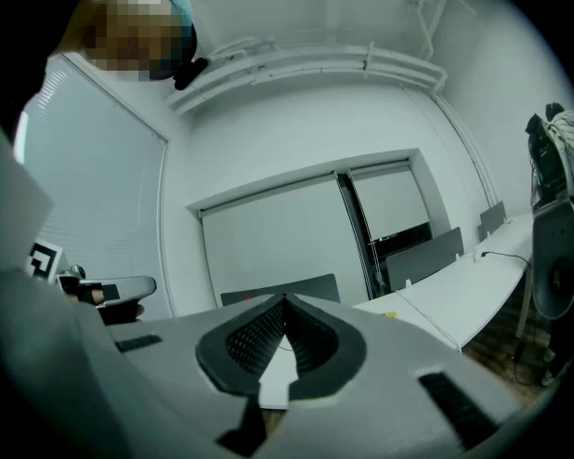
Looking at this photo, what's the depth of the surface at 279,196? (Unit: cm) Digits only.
112.9
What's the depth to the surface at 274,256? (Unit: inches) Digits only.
41.8
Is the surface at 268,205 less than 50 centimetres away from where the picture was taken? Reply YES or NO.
NO
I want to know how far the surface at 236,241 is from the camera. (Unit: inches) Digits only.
44.3
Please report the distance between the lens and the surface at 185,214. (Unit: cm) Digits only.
105.4
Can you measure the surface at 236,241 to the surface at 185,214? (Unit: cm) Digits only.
52.5
